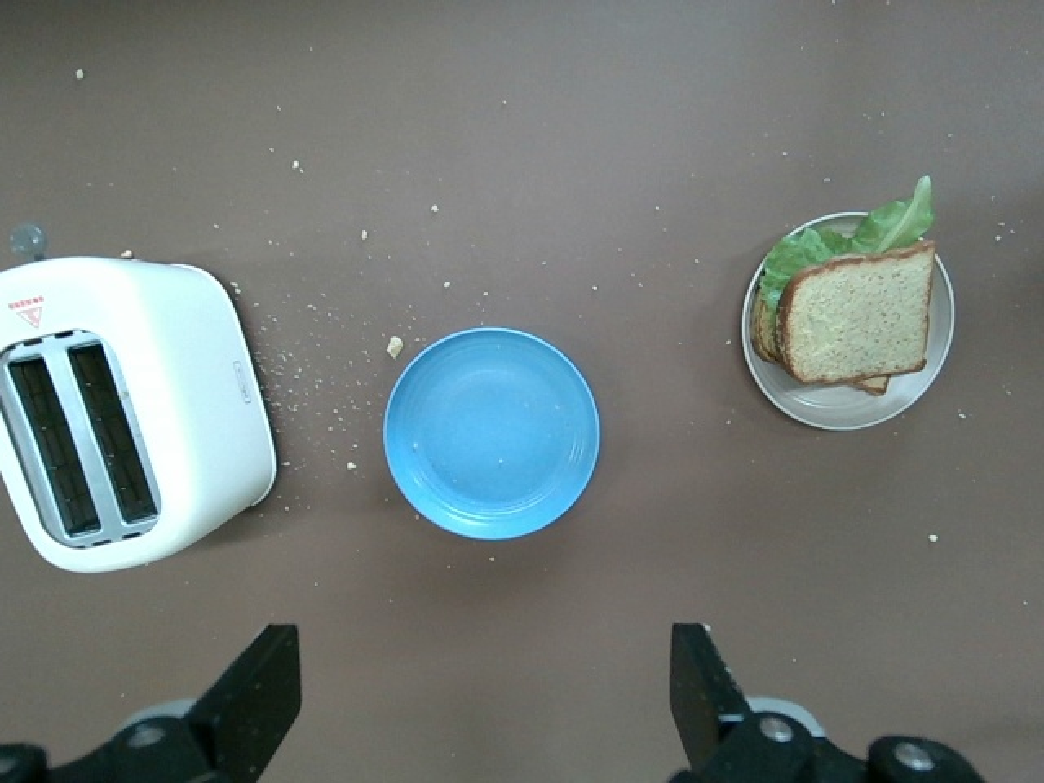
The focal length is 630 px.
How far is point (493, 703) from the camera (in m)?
0.640
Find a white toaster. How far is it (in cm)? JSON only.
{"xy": [136, 439], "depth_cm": 43.2}
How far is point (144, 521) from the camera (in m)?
0.443
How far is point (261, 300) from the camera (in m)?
0.583
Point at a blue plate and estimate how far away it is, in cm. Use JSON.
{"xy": [491, 420], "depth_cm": 59.6}
